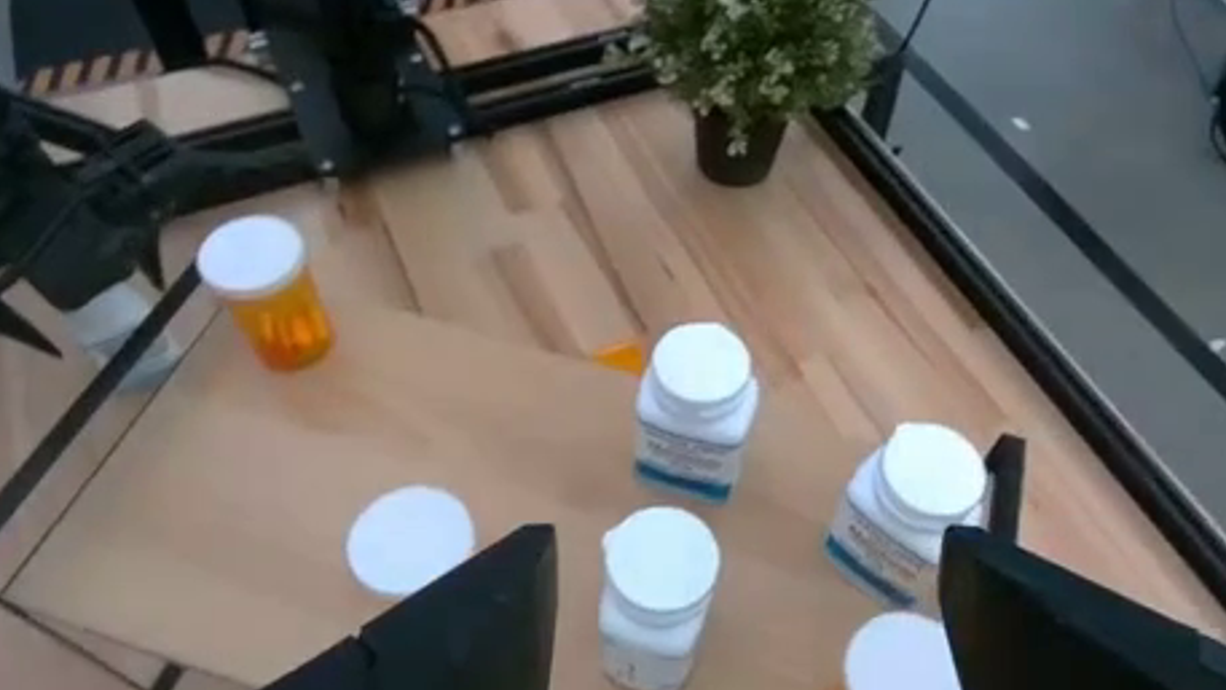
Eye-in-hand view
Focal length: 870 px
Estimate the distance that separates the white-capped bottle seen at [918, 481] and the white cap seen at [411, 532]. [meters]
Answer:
Roughly 0.187 m
